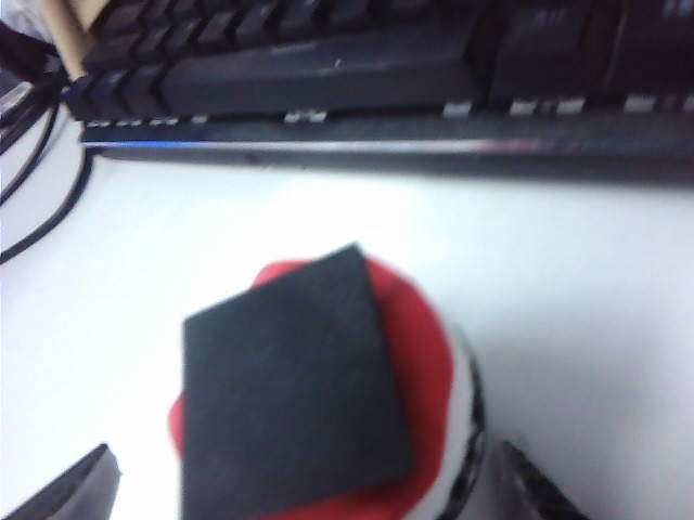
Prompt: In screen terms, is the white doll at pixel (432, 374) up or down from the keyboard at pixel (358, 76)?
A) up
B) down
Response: B

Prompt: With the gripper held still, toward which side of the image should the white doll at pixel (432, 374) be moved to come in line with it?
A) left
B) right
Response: A

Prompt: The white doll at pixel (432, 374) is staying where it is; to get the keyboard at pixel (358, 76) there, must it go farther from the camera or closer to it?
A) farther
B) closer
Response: B

